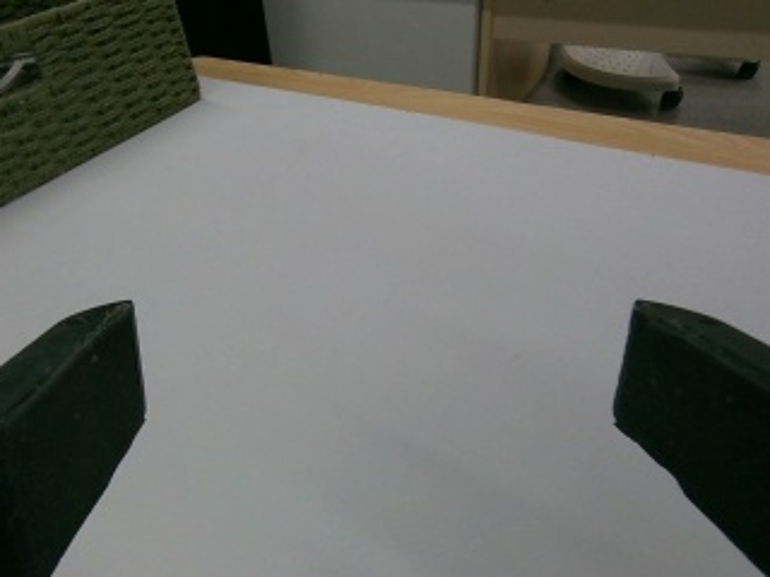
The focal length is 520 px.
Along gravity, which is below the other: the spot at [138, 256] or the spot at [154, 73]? spot at [138, 256]
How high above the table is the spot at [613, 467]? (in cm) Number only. 0.0
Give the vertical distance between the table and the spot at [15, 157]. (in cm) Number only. 3.0
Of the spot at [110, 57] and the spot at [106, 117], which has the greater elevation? spot at [110, 57]
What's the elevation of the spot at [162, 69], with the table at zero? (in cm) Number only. 4.2
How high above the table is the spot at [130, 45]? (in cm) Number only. 7.2
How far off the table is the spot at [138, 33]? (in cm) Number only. 7.8
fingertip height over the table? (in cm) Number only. 12.2
